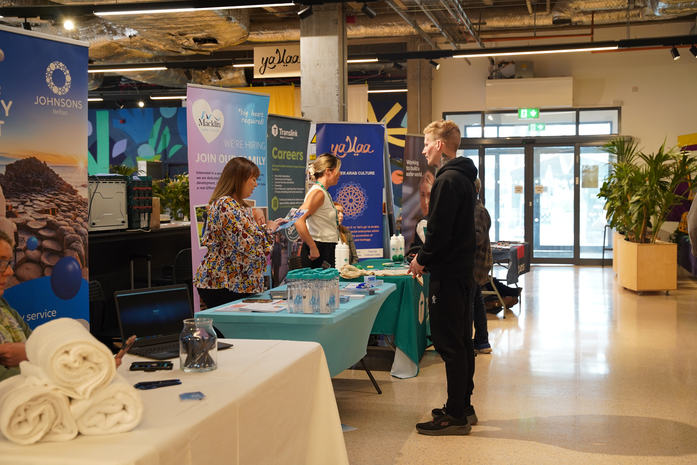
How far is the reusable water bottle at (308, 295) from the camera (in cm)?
495.8
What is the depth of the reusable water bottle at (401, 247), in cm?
907.9
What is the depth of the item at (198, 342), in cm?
339.9
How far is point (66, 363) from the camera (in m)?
2.471
